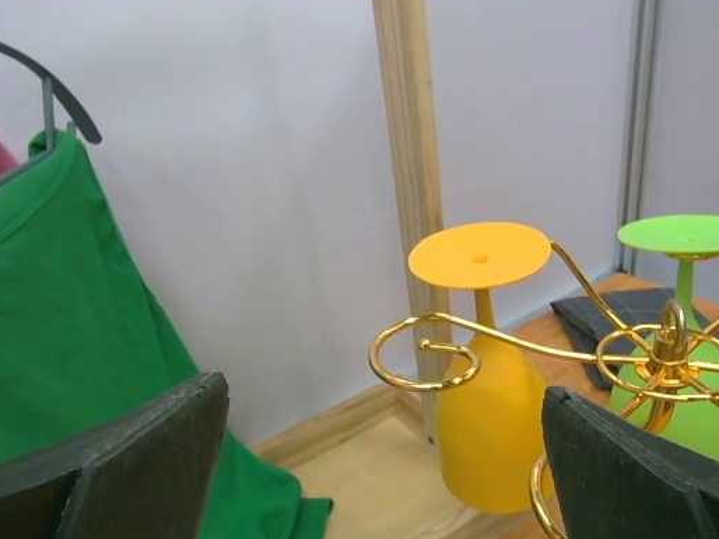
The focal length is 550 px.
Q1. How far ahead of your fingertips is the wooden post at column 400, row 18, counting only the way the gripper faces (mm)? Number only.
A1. 342

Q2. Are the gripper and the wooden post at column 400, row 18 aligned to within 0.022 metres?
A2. no

